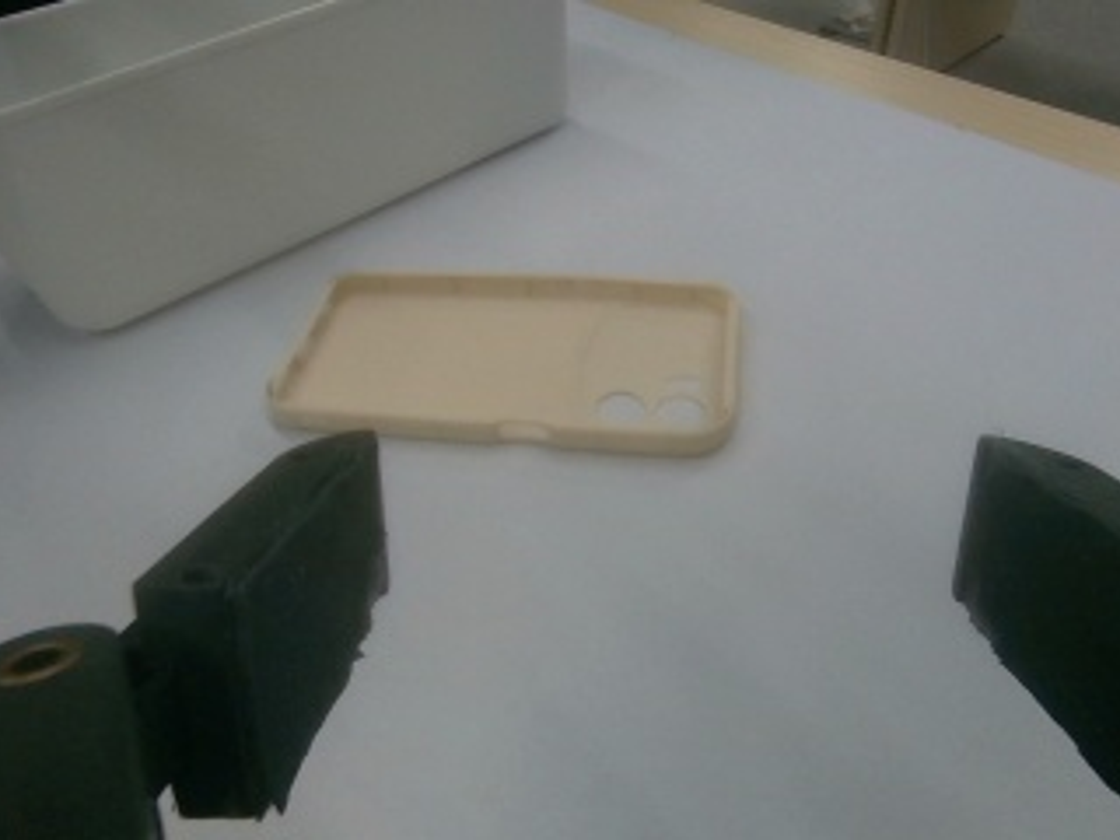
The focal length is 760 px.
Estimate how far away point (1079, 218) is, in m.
0.328
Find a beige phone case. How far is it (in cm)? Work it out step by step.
Position in the image: (579, 362)
Edge pixels: (297, 347), (738, 372)
Apparent size = sqrt((738 - 297)**2 + (372 - 347)**2) = 442 px
Real size ~ 17.0 cm
Distance from the camera = focal length * real size / apparent size = 760 * 17.0 / 442 = 29.2 cm
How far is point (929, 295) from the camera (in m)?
0.300
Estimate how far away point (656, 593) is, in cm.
22.0
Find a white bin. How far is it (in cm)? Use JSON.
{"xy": [152, 134], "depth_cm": 28.3}
